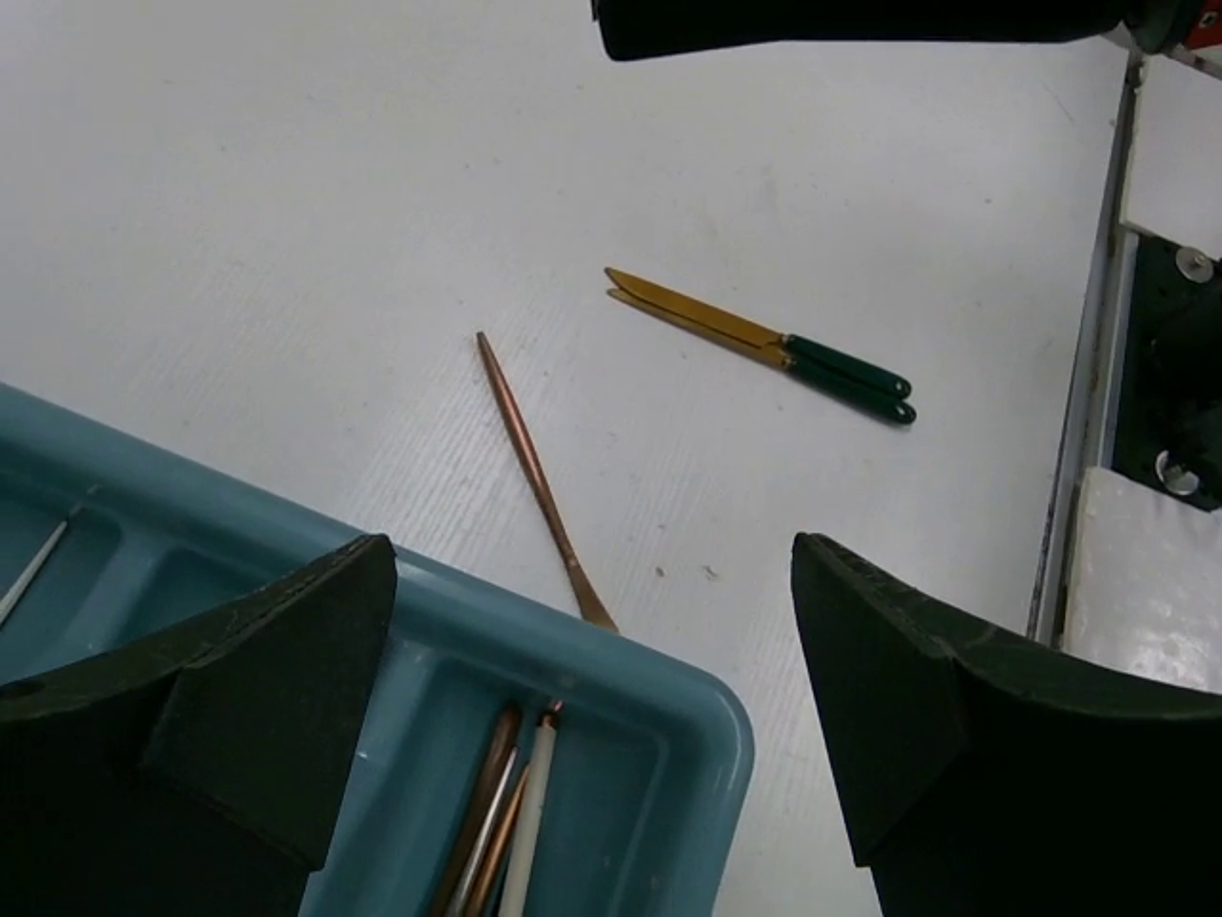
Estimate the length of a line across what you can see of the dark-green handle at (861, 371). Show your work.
True span ≈ 8.1 cm
Opposite edges: (784, 343), (911, 390)
Apparent span = √((911 − 784)² + (390 − 343)²) = 135 px
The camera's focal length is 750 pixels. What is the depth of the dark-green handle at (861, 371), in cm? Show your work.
Distance = focal length × true span / apparent span = 750 × 8.1 / 135 = 45.0 cm
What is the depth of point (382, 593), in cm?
14.7
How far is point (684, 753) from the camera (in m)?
0.292
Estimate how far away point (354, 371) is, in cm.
39.7
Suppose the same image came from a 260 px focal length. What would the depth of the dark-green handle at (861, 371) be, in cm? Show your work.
Distance = focal length × true span / apparent span = 260 × 8.1 / 135 = 15.6 cm
